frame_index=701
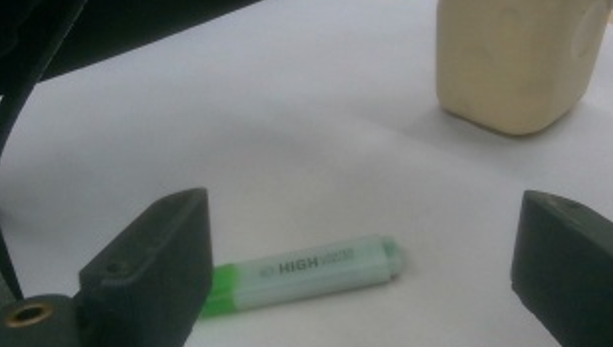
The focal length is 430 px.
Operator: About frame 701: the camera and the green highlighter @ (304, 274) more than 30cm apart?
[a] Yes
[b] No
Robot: [b]
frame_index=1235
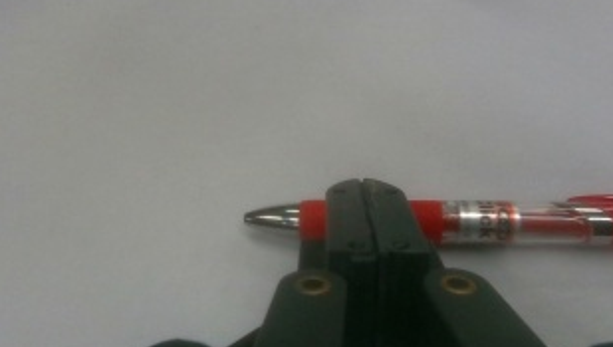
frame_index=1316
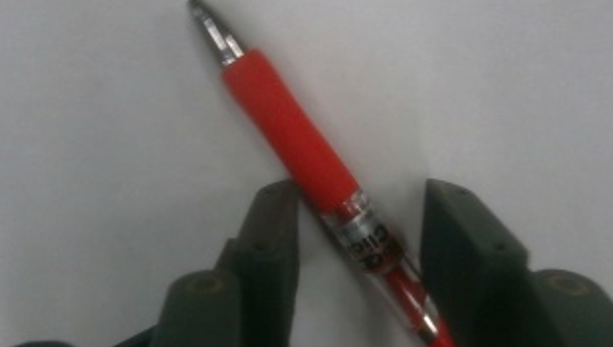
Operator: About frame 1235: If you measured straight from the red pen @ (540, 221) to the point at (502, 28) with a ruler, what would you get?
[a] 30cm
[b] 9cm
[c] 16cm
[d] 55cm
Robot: [b]
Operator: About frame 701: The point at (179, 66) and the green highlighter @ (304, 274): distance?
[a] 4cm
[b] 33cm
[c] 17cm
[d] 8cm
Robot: [b]
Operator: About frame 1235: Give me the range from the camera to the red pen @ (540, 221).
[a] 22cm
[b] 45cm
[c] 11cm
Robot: [c]
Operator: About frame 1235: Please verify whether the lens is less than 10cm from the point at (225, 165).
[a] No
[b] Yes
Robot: [a]
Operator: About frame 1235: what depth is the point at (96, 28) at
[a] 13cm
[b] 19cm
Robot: [b]
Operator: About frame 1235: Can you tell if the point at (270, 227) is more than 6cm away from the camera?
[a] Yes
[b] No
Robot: [a]
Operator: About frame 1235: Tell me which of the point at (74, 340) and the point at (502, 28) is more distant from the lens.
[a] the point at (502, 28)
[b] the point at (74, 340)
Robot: [a]
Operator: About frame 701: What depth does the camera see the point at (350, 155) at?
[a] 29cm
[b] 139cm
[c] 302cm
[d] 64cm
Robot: [a]
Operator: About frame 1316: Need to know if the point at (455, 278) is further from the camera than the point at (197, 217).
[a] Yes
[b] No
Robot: [b]
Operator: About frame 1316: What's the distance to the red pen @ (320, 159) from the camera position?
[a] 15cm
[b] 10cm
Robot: [b]
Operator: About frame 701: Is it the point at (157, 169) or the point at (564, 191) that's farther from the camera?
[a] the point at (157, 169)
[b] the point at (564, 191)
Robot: [a]
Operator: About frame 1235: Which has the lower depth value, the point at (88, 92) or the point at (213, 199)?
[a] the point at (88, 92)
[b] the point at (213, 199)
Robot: [b]
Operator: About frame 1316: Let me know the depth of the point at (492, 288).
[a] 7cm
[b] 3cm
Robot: [a]
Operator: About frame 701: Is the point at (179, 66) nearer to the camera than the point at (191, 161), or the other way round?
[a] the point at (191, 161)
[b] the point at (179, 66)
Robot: [a]
